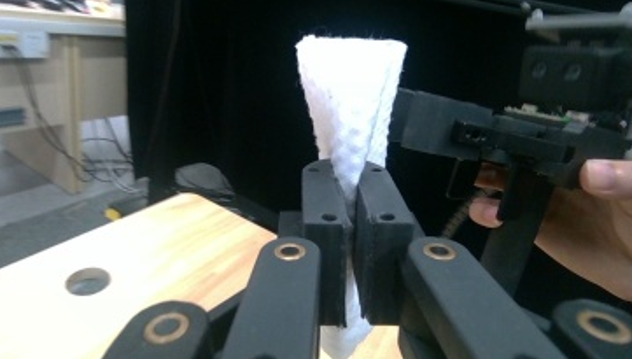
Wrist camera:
nearest pick (the surface at (x=174, y=25), the surface at (x=130, y=170)) ... the surface at (x=174, y=25)
nearest pick (the surface at (x=114, y=281), the surface at (x=151, y=55)) ... the surface at (x=114, y=281)
nearest pick (the surface at (x=379, y=249), the surface at (x=221, y=58)) ... the surface at (x=379, y=249)
the surface at (x=223, y=168) camera distance ... 5.4 ft
estimated 3D distance, the surface at (x=114, y=281) to the surface at (x=223, y=168) ... 4.0 ft
